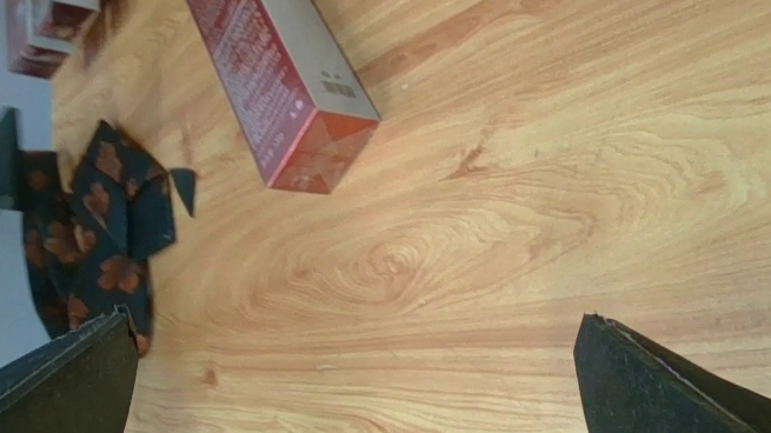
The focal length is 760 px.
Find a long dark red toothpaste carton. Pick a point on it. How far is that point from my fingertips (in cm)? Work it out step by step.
Where the fingertips would meet: pixel (350, 335), depth ≈ 14.9 cm
Long dark red toothpaste carton: pixel (308, 119), depth ≈ 36.3 cm
Forward = object depth − fingertip depth = 36.3 − 14.9 = 21.4 cm
Right of the fingertips ≈ -2.1 cm
Down from the fingertips ≈ -7.9 cm
Total distance = √(forward² + right² + down²) = √(21.4² + (-2.1)² + (-7.9)²) = 22.9 cm
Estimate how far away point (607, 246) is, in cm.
27.8
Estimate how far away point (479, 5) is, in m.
0.333
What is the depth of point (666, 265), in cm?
26.0
